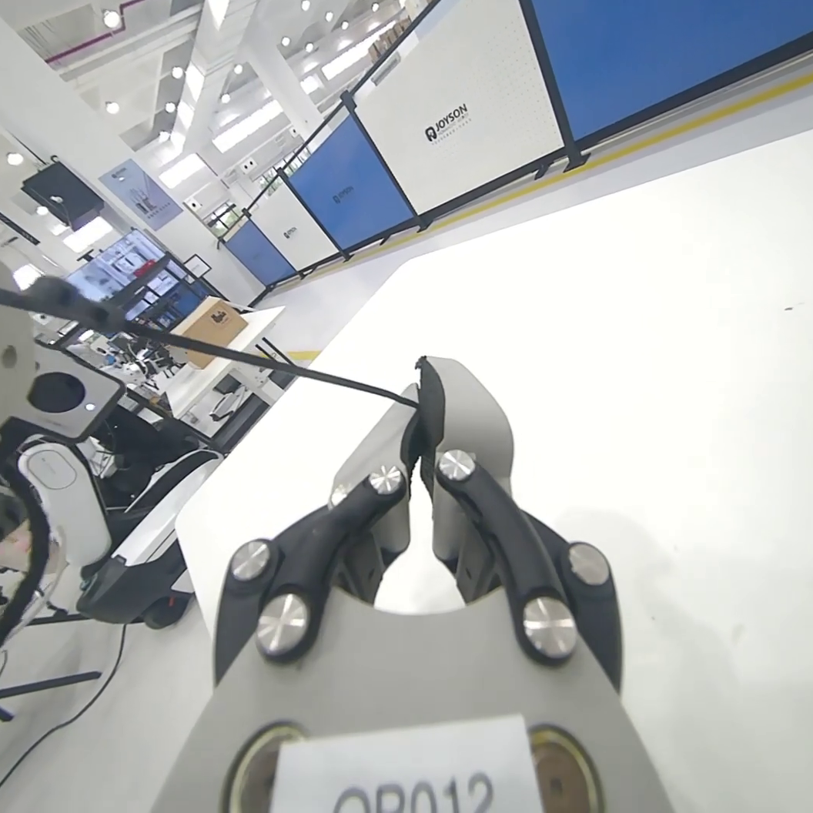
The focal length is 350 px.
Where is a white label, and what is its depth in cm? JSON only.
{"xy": [475, 766], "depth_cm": 4.1}
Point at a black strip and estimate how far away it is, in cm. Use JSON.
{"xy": [561, 122], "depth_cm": 199.7}
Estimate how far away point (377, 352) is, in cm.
46.8
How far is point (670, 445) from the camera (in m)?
0.187
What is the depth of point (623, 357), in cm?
24.3
